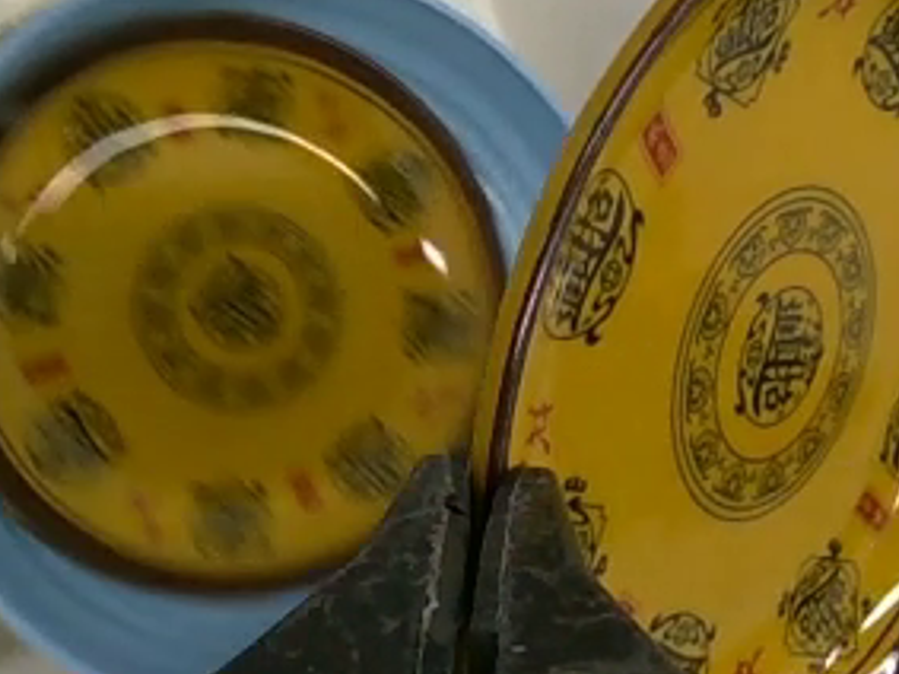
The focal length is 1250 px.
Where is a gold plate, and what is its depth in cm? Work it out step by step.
Pixel: (204, 332)
Opposite edges: (8, 501), (410, 99)
Size in pixels = sqrt((410 - 8)^2 + (501 - 99)^2) = 569 px
Real size ≈ 14.7 cm
Depth = focal length * real size / size in pixels = 1250 * 14.7 / 569 = 32.3 cm
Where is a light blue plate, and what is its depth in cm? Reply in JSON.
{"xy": [135, 640], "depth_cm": 29.3}
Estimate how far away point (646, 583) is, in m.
0.192
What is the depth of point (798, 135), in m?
0.189
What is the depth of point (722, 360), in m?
0.191
